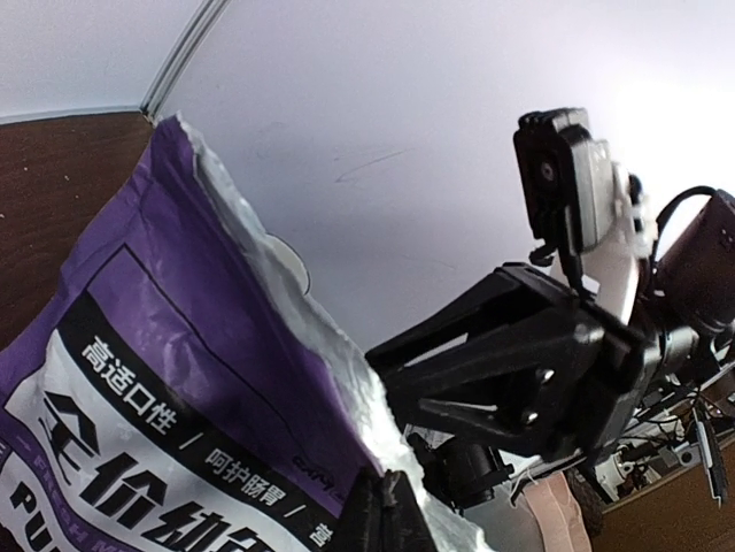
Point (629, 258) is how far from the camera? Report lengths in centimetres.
13.6 centimetres
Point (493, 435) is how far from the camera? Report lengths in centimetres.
14.4 centimetres
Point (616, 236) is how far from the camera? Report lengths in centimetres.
13.5 centimetres
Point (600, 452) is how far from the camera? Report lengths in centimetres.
13.6 centimetres
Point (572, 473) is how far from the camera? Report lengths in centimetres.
101.7 centimetres
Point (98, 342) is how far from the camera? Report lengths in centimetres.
9.5 centimetres
